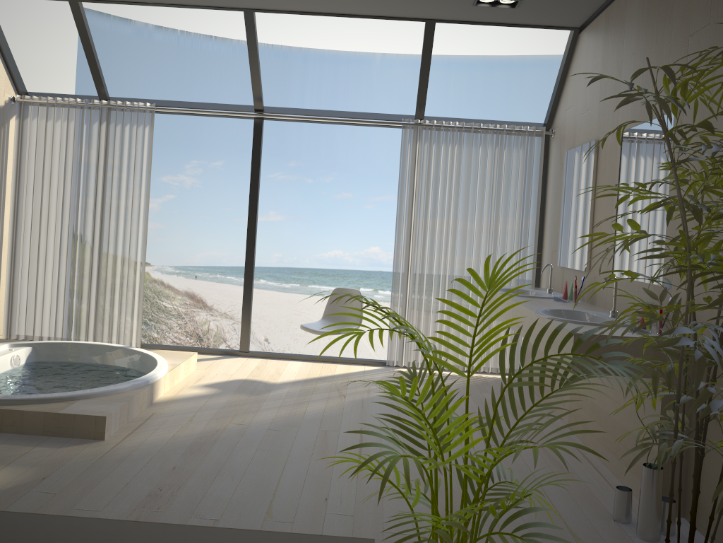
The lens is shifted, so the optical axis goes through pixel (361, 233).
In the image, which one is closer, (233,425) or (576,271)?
(233,425)

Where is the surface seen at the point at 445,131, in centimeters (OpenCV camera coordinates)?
(70, -86, 525)

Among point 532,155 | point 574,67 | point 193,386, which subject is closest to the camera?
point 193,386

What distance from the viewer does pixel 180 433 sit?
11.1ft

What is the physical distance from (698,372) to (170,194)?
14493 millimetres

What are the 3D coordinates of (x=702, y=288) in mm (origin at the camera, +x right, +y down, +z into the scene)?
(1476, 234, 2707)

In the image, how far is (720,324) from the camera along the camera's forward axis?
2.55 meters

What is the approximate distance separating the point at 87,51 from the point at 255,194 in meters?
1.76

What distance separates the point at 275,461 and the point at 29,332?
10.8 ft

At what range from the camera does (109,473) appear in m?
2.81

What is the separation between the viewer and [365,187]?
615 inches

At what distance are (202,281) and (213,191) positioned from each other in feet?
7.18

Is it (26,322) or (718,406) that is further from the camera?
(26,322)

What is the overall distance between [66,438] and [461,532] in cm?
231

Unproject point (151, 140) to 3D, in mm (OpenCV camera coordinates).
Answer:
(-1777, -791, 5287)

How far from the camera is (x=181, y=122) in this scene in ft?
48.7

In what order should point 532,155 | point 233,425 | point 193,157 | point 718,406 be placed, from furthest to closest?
point 193,157 → point 532,155 → point 233,425 → point 718,406

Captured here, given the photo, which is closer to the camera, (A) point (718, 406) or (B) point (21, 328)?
(A) point (718, 406)

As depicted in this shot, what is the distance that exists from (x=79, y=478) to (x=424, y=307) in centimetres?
312

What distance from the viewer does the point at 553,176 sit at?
16.7 feet

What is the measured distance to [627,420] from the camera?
121 inches

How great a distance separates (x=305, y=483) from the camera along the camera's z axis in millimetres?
2831

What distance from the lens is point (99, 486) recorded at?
8.75 ft
